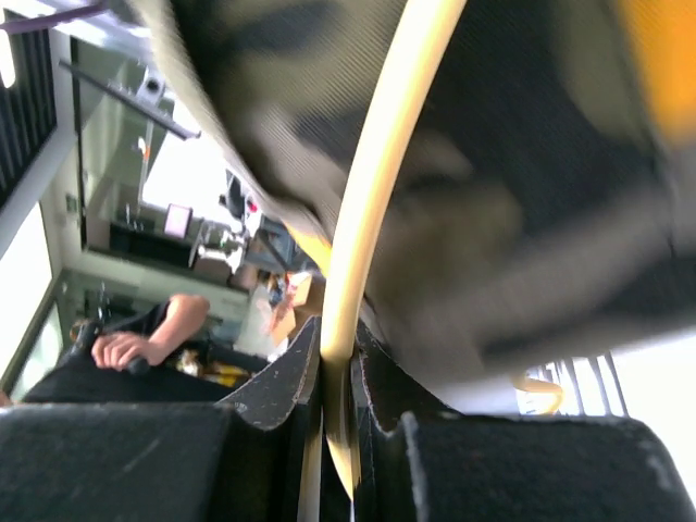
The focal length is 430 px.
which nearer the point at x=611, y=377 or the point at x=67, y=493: the point at x=67, y=493
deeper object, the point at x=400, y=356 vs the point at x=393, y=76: the point at x=400, y=356
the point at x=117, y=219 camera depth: 430.4 centimeters
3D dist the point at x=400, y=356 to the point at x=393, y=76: 10.4 centimeters
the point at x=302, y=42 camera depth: 10.8 centimeters
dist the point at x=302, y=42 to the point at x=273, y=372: 8.2 centimeters
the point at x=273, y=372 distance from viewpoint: 9.5 centimeters
